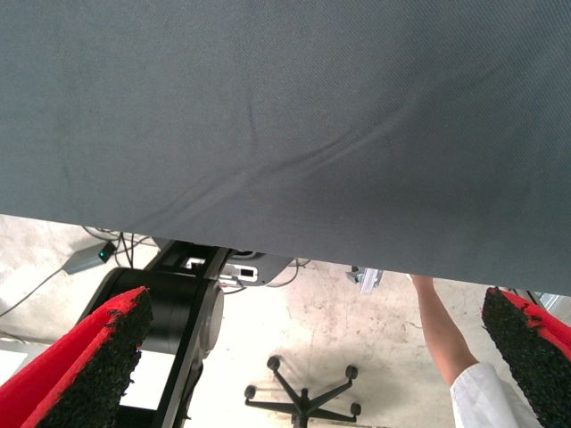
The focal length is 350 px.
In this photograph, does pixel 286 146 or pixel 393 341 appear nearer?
pixel 286 146

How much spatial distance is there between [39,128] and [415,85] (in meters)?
0.21

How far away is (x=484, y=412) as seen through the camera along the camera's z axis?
789 mm

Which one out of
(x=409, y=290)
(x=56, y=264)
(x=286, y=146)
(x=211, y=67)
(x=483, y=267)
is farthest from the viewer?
(x=56, y=264)

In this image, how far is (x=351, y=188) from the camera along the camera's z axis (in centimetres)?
20.4

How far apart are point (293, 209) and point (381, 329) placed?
1610 mm

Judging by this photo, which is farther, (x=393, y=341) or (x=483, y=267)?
(x=393, y=341)

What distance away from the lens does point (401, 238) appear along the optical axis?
22.1 cm

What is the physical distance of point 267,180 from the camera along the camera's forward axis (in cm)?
20.6

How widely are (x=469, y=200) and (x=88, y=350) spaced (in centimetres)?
20.1

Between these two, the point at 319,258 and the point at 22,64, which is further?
the point at 319,258

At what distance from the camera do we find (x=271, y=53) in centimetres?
16.6

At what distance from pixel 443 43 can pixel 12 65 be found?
21.7cm

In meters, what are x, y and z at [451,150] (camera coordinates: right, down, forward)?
(0.088, -0.038, 0.185)

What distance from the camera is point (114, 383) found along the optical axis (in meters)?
0.07

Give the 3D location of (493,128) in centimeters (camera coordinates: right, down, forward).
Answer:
(10.7, -4.7, 17.6)

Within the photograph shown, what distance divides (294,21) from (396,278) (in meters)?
1.43

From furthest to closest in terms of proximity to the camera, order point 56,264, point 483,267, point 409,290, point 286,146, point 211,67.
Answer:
point 56,264 → point 409,290 → point 483,267 → point 286,146 → point 211,67

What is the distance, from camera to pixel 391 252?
22.9cm

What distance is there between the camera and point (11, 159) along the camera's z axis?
212 mm

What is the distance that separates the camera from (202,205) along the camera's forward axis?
0.22 metres

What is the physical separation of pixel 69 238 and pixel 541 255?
1734 millimetres

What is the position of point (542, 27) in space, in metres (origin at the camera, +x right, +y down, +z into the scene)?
(0.111, -0.085, 0.149)
